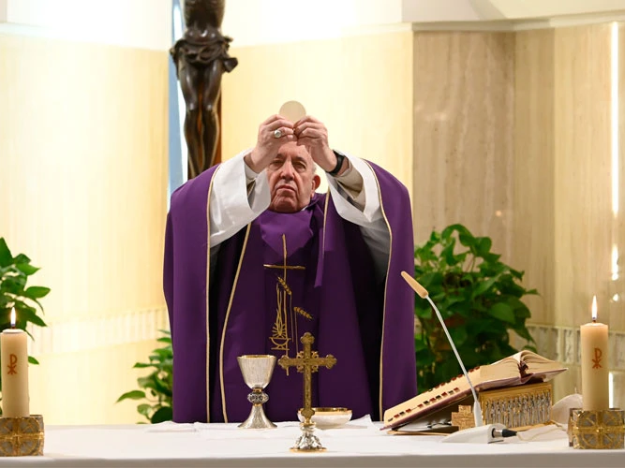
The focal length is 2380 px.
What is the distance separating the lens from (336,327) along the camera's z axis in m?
7.77

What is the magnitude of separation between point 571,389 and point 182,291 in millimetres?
6492

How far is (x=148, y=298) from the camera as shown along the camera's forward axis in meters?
16.0

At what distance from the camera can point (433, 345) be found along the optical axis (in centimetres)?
1278

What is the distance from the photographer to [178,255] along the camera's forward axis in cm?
756

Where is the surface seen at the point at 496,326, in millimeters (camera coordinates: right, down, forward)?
(971, 488, 12589)

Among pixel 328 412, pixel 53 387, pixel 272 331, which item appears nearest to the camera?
pixel 328 412

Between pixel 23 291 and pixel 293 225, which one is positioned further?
pixel 23 291

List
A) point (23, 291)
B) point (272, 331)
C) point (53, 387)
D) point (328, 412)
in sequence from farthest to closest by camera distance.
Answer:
point (53, 387), point (23, 291), point (272, 331), point (328, 412)

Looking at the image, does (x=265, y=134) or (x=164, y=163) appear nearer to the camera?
(x=265, y=134)

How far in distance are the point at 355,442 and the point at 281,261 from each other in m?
2.09

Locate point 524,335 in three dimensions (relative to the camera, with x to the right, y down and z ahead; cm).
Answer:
(114, 55, 1281)

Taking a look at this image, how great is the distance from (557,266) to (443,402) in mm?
7960

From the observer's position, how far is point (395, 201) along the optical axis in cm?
769

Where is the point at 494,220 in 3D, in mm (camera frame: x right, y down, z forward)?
(1075, -80, 14081)

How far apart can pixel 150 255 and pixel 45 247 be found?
1.66 m

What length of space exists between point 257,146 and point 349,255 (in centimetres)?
71

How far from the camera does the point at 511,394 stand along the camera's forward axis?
600 cm

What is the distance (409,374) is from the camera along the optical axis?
25.6ft

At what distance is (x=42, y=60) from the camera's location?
1433 cm

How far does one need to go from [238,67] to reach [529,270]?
111 inches

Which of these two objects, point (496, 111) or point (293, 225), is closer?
point (293, 225)

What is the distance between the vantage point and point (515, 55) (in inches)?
555
